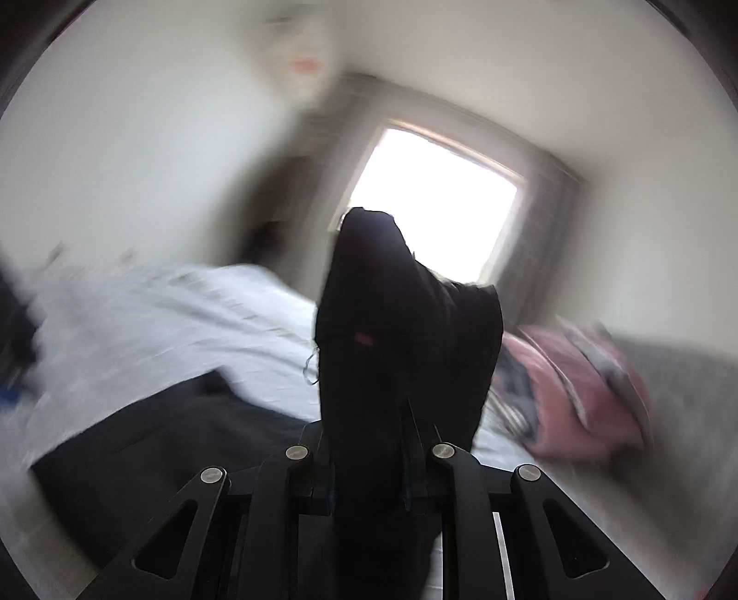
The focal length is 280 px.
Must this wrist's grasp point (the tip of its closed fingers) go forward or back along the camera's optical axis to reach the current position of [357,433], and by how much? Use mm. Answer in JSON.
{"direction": "back", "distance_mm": 45}

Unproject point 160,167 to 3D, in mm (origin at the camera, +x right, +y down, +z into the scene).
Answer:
(-1070, -800, 986)

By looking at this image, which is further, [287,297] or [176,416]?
[287,297]

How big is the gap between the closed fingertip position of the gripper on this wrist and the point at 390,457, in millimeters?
46

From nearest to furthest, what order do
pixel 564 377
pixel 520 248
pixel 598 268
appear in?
pixel 564 377
pixel 598 268
pixel 520 248

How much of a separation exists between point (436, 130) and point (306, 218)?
1477mm

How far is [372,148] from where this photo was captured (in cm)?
222.8

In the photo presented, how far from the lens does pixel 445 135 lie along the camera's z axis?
218.1 centimetres

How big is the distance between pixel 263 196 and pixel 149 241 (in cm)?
110.3

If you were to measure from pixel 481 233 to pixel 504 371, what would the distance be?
166.3 cm

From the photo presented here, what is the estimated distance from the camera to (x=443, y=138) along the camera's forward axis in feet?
7.182

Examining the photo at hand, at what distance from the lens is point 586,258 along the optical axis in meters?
1.817

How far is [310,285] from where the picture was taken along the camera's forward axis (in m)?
2.360

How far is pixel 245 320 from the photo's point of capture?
0.834 metres

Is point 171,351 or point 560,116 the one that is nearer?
point 171,351

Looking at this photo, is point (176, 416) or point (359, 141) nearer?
point (176, 416)

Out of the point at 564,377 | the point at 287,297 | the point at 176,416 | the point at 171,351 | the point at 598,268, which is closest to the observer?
the point at 176,416

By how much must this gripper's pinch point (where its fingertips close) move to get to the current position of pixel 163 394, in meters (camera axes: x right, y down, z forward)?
(-0.314, 0.068, 0.208)

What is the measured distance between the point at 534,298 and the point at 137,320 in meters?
2.544

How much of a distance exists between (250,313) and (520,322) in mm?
2085

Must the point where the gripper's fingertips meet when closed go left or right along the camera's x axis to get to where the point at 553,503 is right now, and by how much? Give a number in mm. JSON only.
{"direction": "right", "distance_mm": 47}

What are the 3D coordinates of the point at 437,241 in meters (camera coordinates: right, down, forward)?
(0.584, -0.734, 2.406)

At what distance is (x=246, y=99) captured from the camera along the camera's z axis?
123.7 centimetres

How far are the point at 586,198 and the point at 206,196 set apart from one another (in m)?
3.179

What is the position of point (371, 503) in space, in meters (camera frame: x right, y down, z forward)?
(0.000, 0.062, 0.086)

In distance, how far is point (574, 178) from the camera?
209.2 cm

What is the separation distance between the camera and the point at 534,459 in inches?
28.89
